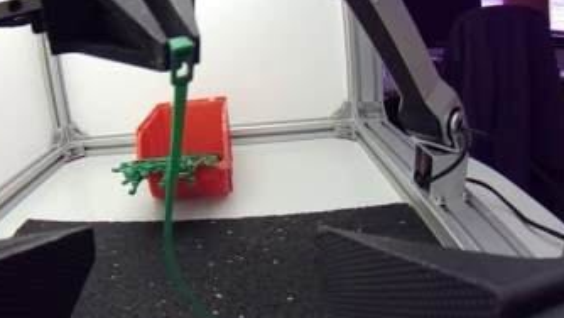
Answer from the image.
In this picture, how far from the camera is point (x=61, y=317) in cm? Just the number. Answer: 7.5
Let me know the depth of point (x=294, y=119). In cm, please. Just the number. Answer: 89.2
Depth reading at point (x=98, y=161) in cm? Just the number. Answer: 80.5
